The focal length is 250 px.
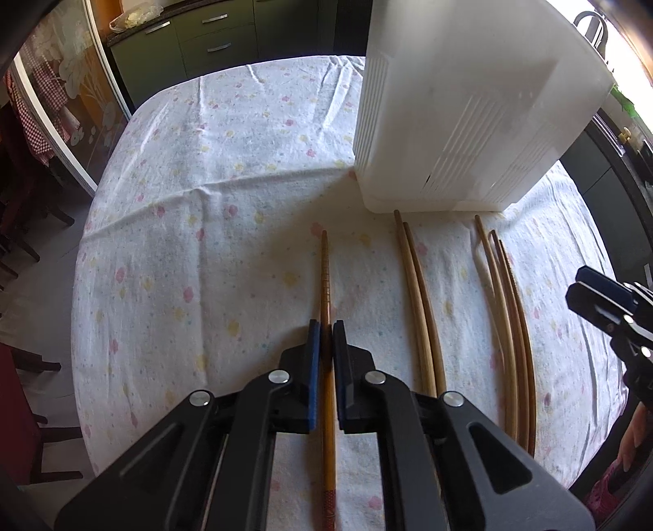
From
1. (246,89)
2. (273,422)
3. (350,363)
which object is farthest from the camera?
(246,89)

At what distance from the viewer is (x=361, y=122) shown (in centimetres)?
12.8

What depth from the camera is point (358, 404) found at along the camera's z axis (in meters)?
0.07

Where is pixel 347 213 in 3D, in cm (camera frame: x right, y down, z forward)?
(1.5, -3.5, 15.8)

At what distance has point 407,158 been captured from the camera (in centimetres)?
11.1

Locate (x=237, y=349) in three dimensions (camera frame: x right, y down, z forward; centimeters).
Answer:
(-4.6, 4.3, 12.3)

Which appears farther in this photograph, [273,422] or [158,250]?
[158,250]

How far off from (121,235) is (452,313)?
9.47 inches

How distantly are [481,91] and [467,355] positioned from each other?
0.458ft

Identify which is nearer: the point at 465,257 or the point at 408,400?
the point at 408,400

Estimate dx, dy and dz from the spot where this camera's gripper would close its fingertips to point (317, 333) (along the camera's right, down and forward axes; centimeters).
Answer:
(-0.3, -0.5, -1.9)

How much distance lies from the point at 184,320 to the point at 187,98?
26.9cm

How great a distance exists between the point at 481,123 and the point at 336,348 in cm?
12.1

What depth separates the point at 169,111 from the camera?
0.693 feet

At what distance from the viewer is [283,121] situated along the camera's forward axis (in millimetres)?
196

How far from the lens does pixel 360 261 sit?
0.15m

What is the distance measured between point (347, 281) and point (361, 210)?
0.05m

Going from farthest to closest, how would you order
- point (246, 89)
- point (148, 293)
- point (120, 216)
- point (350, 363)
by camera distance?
point (246, 89), point (120, 216), point (148, 293), point (350, 363)

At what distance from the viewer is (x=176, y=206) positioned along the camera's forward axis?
156mm

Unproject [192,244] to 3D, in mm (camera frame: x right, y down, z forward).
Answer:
(-84, -15, 146)

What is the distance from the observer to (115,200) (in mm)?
159

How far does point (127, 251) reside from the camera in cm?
14.1

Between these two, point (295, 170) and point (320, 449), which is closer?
point (320, 449)

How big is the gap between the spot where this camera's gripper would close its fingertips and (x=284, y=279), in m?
0.04

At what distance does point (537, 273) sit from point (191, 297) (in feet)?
0.83

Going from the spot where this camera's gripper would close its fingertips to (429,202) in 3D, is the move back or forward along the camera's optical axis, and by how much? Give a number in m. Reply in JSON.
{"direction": "forward", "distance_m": 0.019}

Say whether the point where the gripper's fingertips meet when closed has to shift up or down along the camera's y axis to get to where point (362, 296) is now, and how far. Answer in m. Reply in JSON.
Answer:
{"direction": "up", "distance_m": 0.019}
